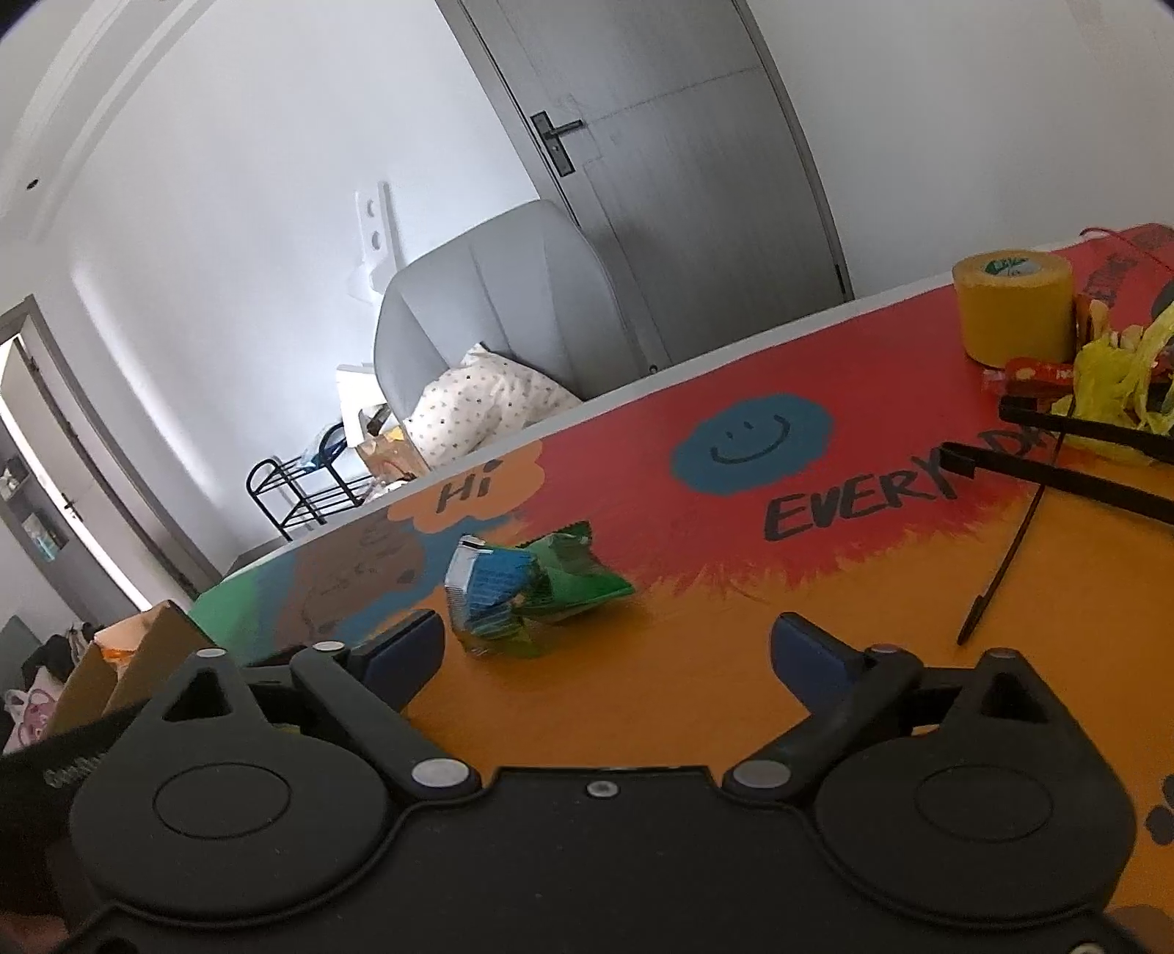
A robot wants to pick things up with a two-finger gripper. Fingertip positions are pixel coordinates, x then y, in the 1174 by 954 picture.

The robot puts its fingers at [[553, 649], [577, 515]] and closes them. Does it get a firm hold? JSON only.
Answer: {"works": true}

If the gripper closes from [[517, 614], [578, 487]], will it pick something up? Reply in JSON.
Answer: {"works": false, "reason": "finger_hits_object"}

